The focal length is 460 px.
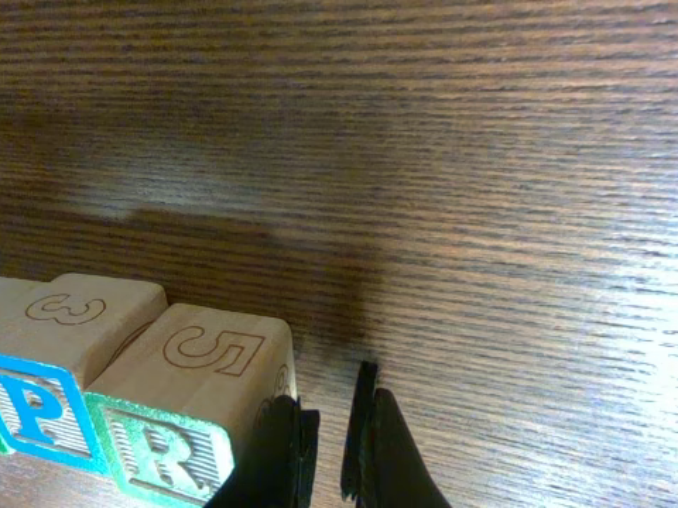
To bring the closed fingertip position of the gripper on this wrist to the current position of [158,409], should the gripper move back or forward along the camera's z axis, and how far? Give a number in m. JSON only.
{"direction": "back", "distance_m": 0.018}

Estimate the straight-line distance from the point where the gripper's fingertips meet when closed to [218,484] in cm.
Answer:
2.1

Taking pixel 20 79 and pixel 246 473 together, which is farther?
pixel 20 79

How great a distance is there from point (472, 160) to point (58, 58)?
0.080 metres

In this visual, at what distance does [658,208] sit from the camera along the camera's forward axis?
2.84 inches

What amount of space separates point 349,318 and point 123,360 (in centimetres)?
4.6

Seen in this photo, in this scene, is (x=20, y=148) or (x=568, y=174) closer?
(x=568, y=174)

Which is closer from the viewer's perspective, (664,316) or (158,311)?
(664,316)

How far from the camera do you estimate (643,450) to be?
0.303 ft

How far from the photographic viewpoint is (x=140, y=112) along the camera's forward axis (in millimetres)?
86

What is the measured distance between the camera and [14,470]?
0.564ft

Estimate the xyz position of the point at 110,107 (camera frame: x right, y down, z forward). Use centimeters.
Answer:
(-4.5, -2.9, 8.7)

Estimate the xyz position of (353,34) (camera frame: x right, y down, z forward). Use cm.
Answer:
(0.2, -3.4, 7.1)

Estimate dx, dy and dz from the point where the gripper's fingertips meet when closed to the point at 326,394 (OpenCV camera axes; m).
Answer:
(0.005, -0.002, 0.013)

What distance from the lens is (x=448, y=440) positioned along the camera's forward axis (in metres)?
0.104

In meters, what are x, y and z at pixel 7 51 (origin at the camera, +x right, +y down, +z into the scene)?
(-0.067, -0.041, 0.087)

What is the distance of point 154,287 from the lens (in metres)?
0.103

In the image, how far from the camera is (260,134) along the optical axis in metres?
0.082

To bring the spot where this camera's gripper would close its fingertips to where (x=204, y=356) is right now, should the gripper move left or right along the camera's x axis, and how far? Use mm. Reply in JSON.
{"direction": "left", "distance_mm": 19}

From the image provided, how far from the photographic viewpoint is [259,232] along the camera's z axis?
0.300ft

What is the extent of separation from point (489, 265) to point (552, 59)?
1.34 inches

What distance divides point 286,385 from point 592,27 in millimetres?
82

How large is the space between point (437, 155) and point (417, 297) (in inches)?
1.09

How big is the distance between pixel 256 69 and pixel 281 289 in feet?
0.144

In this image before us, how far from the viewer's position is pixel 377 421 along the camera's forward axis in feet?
0.250
